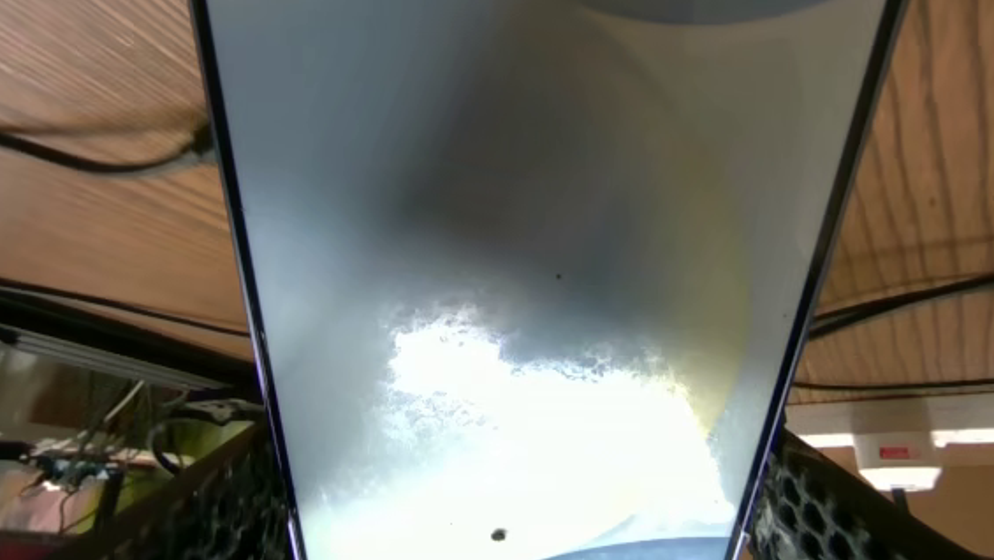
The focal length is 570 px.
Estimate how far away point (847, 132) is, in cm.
6.2
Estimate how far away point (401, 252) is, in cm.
6.9
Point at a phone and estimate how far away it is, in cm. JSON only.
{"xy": [540, 117], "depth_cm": 6.2}
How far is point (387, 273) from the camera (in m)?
0.070
